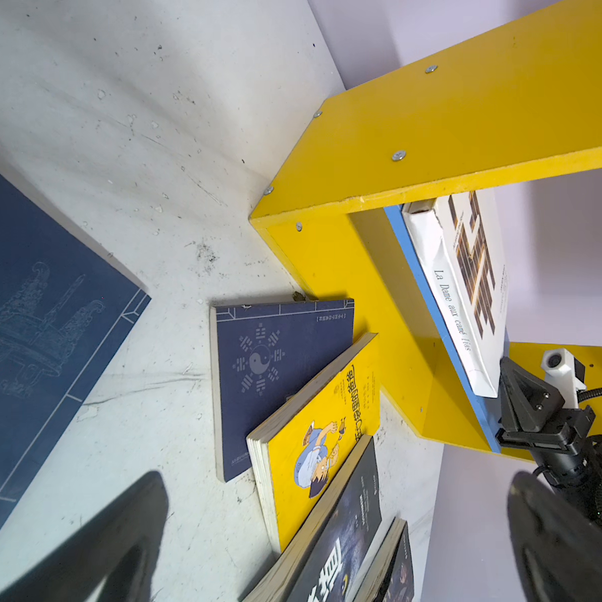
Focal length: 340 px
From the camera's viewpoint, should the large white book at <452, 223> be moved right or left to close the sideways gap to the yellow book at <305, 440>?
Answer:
Left.
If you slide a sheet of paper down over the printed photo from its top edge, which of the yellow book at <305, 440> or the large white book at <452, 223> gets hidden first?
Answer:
The large white book.
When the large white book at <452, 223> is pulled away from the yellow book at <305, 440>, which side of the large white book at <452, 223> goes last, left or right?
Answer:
Left.
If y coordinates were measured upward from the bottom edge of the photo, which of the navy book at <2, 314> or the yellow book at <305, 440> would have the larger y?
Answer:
The navy book.
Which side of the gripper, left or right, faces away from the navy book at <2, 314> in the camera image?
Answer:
Right.
